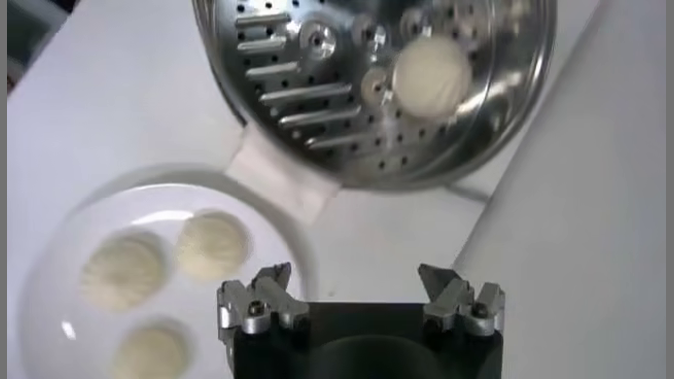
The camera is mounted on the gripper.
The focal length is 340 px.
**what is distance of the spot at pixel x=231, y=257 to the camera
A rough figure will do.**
About 43 centimeters.

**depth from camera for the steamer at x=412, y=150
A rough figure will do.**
About 34 centimeters.

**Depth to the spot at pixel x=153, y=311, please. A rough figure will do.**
About 42 centimeters.

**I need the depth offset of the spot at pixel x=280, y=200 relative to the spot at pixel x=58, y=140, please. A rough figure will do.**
About -12 centimeters.

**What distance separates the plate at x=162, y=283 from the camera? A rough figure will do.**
About 42 centimeters.

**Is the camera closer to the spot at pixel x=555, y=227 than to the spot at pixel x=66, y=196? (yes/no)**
No.

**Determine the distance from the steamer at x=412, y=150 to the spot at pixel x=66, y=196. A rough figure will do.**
About 39 centimeters.

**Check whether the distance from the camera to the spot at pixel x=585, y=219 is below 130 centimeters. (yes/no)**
Yes.

